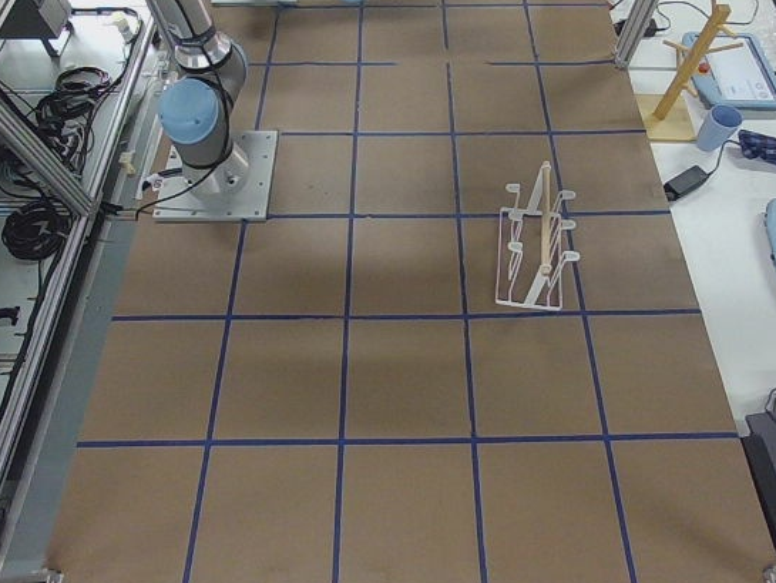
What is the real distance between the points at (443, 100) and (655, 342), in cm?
75.3
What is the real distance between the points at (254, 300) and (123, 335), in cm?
26.2
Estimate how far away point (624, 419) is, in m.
0.957
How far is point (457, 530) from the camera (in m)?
0.874
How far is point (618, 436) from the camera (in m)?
0.943
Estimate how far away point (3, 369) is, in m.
1.676
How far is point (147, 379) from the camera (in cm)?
100.3
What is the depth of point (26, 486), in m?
1.658
